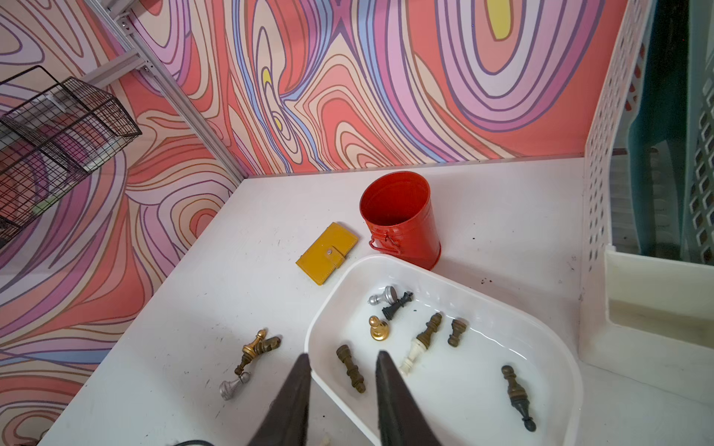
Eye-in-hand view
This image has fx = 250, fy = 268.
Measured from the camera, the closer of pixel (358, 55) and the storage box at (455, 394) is the storage box at (455, 394).
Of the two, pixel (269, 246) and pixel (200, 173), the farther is pixel (200, 173).
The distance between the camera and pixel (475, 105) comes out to 17 in.
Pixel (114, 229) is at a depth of 24 in.
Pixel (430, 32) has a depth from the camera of 15 in.
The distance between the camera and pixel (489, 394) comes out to 10 in.
